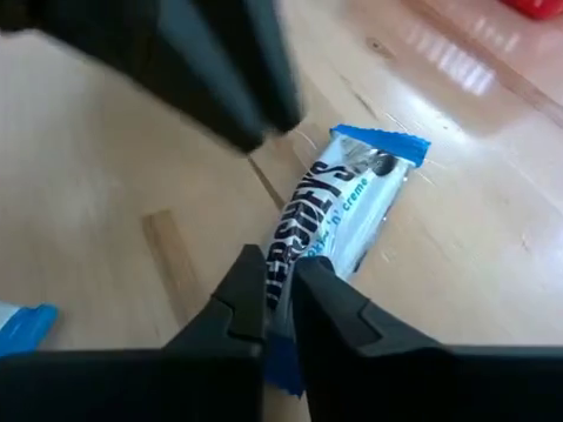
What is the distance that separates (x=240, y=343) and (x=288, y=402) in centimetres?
3.7

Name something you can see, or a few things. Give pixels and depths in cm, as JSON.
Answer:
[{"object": "blue-and-white cookies-and-cream bar", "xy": [332, 211], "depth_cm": 10.9}]

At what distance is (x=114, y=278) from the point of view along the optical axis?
97mm

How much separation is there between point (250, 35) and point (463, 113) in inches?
3.51

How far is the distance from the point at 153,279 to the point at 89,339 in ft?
0.07

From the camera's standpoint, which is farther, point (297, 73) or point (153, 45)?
point (297, 73)

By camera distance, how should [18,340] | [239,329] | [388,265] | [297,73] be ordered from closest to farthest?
[239,329] < [18,340] < [388,265] < [297,73]

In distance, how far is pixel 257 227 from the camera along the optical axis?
0.11 meters

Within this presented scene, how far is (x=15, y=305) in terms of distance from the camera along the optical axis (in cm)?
9.0

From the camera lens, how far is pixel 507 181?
0.419ft

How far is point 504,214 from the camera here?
0.397 ft

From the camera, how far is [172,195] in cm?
11.1

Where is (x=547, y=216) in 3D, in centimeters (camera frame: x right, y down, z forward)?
(8.0, 0.2, 12.2)

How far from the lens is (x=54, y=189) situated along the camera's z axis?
108 mm

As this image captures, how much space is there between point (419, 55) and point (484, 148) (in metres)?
0.05

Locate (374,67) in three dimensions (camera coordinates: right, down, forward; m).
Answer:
(0.035, -0.055, 0.149)

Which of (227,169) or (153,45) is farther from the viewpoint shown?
(227,169)

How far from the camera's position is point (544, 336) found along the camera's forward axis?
0.10m
